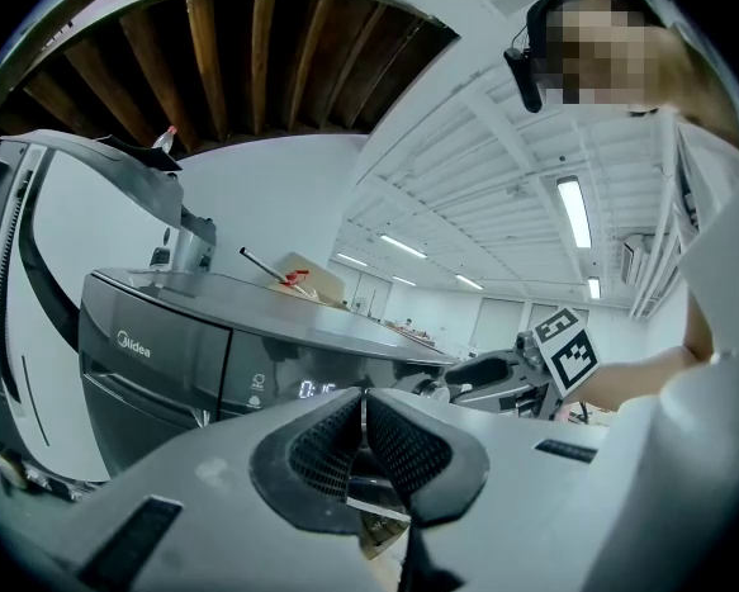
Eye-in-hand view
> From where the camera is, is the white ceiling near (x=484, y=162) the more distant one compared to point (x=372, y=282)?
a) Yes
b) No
b
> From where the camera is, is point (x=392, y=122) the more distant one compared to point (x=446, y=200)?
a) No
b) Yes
a
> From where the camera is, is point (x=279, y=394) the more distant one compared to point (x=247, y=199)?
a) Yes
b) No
b
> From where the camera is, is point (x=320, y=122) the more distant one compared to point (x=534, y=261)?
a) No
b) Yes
a
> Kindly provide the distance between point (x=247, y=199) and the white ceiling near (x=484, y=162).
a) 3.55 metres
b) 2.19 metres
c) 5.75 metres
b
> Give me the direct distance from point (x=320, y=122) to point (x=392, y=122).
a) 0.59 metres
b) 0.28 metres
a
